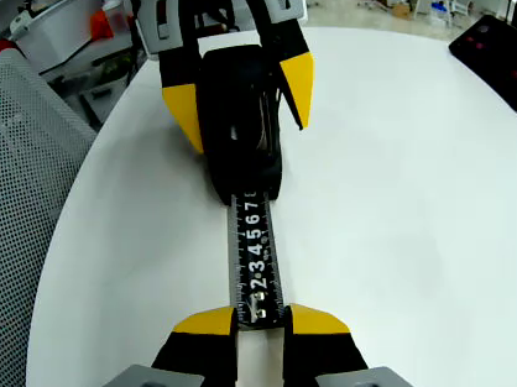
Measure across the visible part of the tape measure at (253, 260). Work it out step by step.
Real size: about 2.3 cm
Edge pixels: (232, 264), (276, 257)
Size in pixels = sqrt((276 - 232)^2 + (264 - 257)^2) = 45 px
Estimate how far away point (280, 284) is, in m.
0.12
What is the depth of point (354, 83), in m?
0.26
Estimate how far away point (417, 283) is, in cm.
12.4
